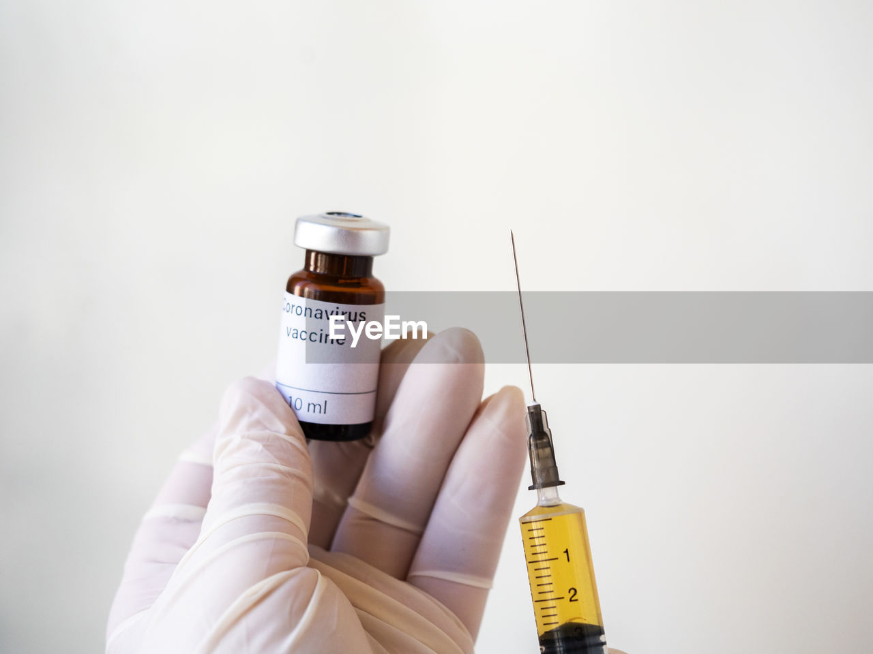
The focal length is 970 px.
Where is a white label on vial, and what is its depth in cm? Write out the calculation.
Pixel: (327, 362)
Edge pixels: (314, 301), (342, 423)
Size in the image = √((342 - 314)² + (423 - 301)²) = 125 px
Actual size ≈ 2.9 cm
Depth = focal length × actual size / size in the image = 970 × 2.9 / 125 = 22.5 cm
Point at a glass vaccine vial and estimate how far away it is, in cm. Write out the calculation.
Pixel: (307, 326)
Edge pixels: (324, 439), (339, 211)
Size in the image = √((339 - 324)² + (439 - 211)²) = 228 px
Actual size ≈ 5.2 cm
Depth = focal length × actual size / size in the image = 970 × 5.2 / 228 = 22.1 cm
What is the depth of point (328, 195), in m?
0.29
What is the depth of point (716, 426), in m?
0.26
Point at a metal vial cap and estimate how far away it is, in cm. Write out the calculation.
Pixel: (342, 234)
Edge pixels: (294, 229), (387, 238)
Size in the image = √((387 - 294)² + (238 - 229)²) = 93 px
Actual size ≈ 2.0 cm
Depth = focal length × actual size / size in the image = 970 × 2.0 / 93 = 20.9 cm
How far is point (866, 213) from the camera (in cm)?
24.0
